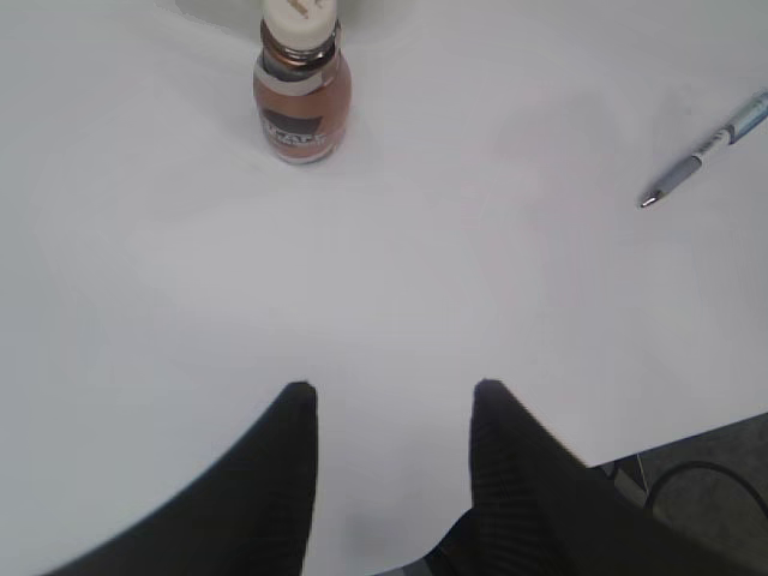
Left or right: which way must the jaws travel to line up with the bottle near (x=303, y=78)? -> Confirmed: left.
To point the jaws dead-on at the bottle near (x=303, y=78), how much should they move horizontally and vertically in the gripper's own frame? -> It's 0.044m left and 0.056m up.
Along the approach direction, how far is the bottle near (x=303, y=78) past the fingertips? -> Approx. 0.208m.
